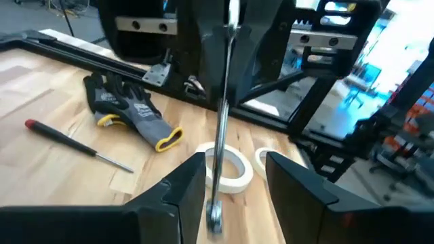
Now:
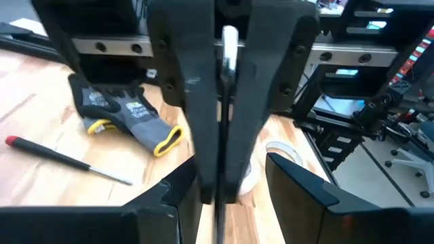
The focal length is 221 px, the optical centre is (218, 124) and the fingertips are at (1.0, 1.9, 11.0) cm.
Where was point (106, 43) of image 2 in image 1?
[141, 21]
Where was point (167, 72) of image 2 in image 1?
[186, 45]
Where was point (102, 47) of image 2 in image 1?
[136, 25]
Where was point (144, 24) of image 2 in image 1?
[168, 14]
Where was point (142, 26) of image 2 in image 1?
[166, 15]
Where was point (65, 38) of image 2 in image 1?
[110, 17]
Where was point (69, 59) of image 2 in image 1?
[108, 35]
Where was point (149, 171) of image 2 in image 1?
[150, 163]
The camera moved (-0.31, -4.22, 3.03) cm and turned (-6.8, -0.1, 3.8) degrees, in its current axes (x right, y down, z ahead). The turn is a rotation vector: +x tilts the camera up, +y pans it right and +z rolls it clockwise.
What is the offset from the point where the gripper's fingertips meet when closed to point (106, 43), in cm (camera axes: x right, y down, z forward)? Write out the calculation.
In image 1: (141, 21)
Lens distortion: small
Without the rotation = (141, 21) rotated by (6.8, 0.1, -3.8) degrees = (128, -7)
Disparity in y = -7 - 43 = -50 px
Pixels from centre = -7 - 124 = -131 px
Depth = (focal length * move down - pixels from centre * move ahead) / disparity = (221 * (-4.22) - (-131) * 3.03) / (-50) = (-932.62 - (-396.93)) / (-50) = -535.69 / (-50) = 10.7 cm
Right of the camera = (x - centre x) * depth / focal length = (106 - 218) * 10.7 / 221 = -5.4 cm
Down from the camera = (y - centre y) * depth / focal length = (43 - 124) * 10.7 / 221 = -3.9 cm
Offset = (right, down, depth) - fingertips = (-5.4, -3.9, 10.7) - (1.0, 1.9, 11.0) = (-6.4, -5.8, -0.3) cm
Between the fingers? no
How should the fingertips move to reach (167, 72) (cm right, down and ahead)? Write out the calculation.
In image 1: (186, 45)
Lens distortion: small
Without the rotation = (186, 45) rotated by (6.8, 0.1, -3.8) degrees = (178, 16)
Disparity in y = 16 - 72 = -56 px
Pixels from centre = 16 - 124 = -108 px
Depth = (focal length * move down - pixels from centre * move ahead) / disparity = (221 * (-4.22) - (-108) * 3.03) / (-56) = (-932.62 - (-327.24)) / (-56) = -605.38 / (-56) = 10.8 cm
Right of the camera = (x - centre x) * depth / focal length = (167 - 218) * 10.8 / 221 = -2.5 cm
Down from the camera = (y - centre y) * depth / focal length = (72 - 124) * 10.8 / 221 = -2.5 cm
Offset = (right, down, depth) - fingertips = (-2.5, -2.5, 10.8) - (1.0, 1.9, 11.0) = (-3.5, -4.4, -0.2) cm
Between the fingers? no
